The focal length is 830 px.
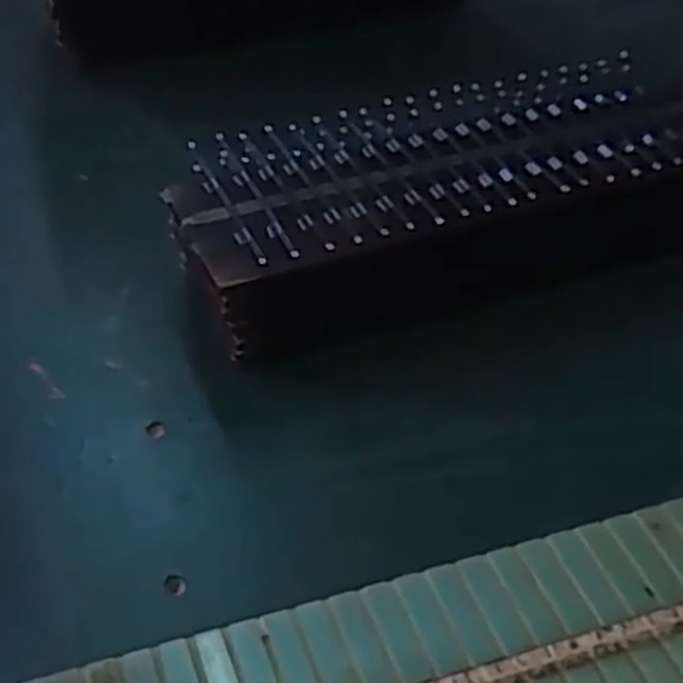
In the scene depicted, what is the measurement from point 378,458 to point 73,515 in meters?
0.12

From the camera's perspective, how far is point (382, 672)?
0.26 meters

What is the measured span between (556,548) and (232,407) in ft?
0.43

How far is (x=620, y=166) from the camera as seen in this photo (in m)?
0.39

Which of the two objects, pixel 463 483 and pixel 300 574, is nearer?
pixel 300 574

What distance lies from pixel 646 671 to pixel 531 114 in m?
0.25

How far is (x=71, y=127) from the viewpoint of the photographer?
18.06 inches

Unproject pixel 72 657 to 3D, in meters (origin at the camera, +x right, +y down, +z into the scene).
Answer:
(-0.087, 0.103, 0.253)

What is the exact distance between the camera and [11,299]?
0.36 m

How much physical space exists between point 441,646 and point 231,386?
0.13 meters

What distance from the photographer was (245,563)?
0.944 ft

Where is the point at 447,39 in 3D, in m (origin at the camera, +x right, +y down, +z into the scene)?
(0.067, -0.201, 0.605)

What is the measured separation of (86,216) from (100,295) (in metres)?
0.06

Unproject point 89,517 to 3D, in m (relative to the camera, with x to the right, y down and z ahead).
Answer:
(-0.094, 0.066, 0.296)

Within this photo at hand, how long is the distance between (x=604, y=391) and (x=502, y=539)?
0.09m

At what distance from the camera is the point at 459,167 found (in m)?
0.38

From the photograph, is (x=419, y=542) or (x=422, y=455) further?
(x=422, y=455)

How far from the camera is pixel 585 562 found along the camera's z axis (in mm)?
306

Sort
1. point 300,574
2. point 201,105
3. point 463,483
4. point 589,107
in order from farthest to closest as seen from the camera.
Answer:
point 201,105 → point 589,107 → point 463,483 → point 300,574

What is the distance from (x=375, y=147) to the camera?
1.250ft

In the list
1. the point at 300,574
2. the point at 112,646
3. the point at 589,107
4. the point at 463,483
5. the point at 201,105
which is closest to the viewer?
the point at 112,646

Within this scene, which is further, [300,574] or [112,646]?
[300,574]

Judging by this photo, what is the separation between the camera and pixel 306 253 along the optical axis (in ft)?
1.07
